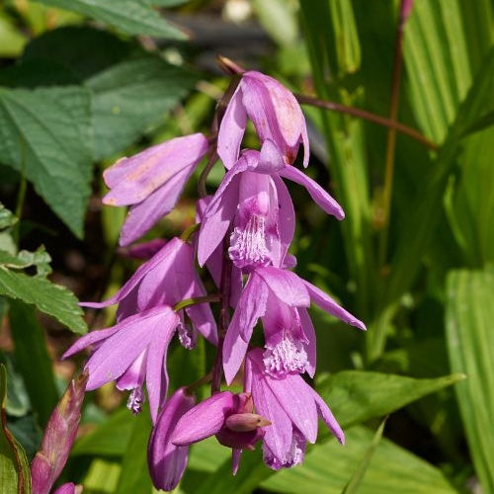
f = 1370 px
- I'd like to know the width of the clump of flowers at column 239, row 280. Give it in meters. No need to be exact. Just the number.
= 0.09
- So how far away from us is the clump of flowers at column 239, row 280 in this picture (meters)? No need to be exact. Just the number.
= 0.45
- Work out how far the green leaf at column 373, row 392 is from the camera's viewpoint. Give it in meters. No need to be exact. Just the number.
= 0.52
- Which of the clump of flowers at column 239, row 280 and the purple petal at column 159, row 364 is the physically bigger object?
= clump of flowers
